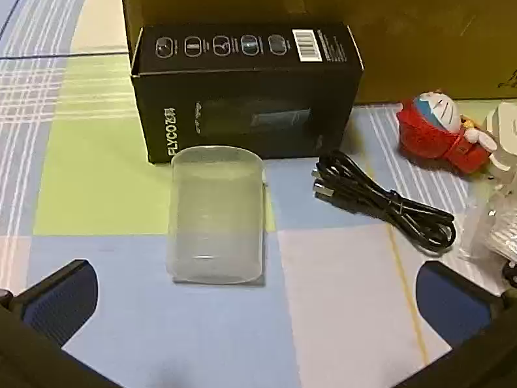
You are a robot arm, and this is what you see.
Which way along the image's horizontal axis does the black FLYCO box at pixel (247, 96) need to go to meet the open cardboard box at pixel (445, 27)? Reply with left or right. Right.
if the fingers only open to 5.2 centimeters, is the black FLYCO box at pixel (247, 96) narrow enough for them? No.
When the black FLYCO box at pixel (247, 96) is moved to the red Doraemon toy, does it go right or left in the photo? Right.
Given the black FLYCO box at pixel (247, 96), is the open cardboard box at pixel (445, 27) down or up from it in the picture? Up.
Quick one: in the image, is the red Doraemon toy down or up from the open cardboard box at pixel (445, 27)? Down.
